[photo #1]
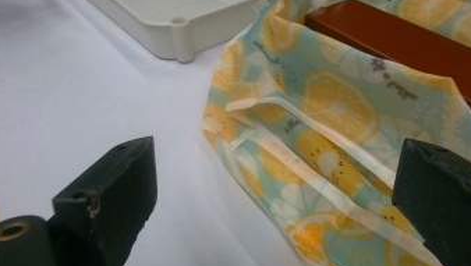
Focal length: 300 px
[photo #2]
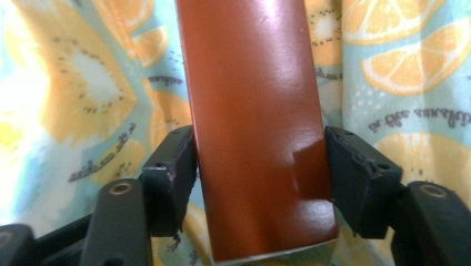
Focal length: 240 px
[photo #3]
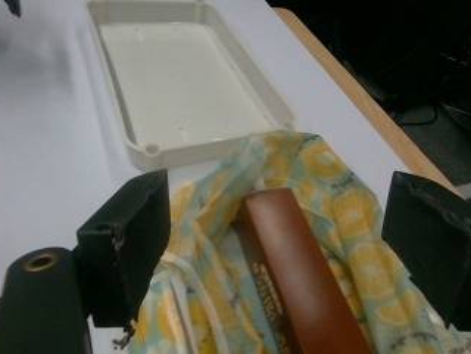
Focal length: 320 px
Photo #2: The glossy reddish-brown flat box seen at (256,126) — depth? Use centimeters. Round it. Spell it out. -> nine centimetres
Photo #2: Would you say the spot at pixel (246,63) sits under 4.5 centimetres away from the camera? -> no
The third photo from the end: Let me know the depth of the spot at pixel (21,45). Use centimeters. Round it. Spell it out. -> thirty-two centimetres
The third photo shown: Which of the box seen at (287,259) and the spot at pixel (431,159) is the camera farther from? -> the spot at pixel (431,159)
